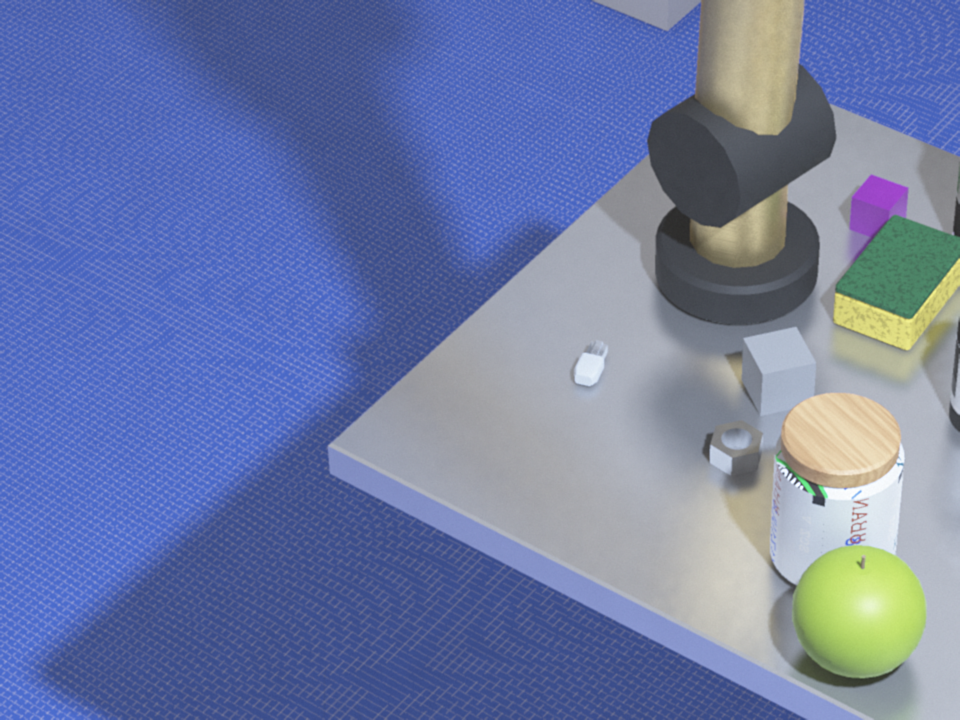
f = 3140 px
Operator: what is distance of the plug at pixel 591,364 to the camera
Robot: 2.14m from the camera.
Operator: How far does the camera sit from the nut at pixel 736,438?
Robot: The camera is 2.09m from the nut at pixel 736,438.
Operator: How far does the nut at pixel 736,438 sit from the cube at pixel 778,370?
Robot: ~0.05m
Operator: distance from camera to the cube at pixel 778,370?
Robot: Estimated at 2.09m.
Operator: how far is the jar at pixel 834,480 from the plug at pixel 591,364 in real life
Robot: My estimate is 0.27m.
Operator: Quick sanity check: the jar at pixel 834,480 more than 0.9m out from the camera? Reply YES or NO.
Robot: YES.
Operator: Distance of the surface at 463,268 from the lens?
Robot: Approximately 3.25m.
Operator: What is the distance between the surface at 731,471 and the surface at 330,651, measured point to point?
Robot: They're about 0.87m apart.
